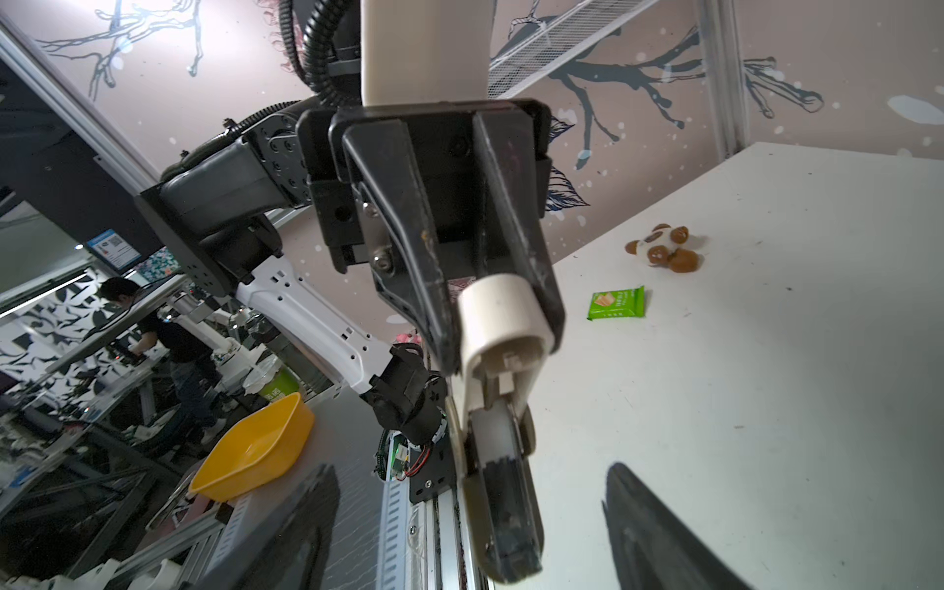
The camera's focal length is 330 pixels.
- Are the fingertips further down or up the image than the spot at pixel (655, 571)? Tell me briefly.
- The fingertips are further up in the image.
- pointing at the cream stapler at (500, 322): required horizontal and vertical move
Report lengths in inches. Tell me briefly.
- About 0.3 inches to the right and 1.9 inches up.
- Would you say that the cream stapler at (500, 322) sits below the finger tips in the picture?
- No.
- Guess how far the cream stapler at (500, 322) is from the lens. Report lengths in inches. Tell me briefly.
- Looks like 2.8 inches.
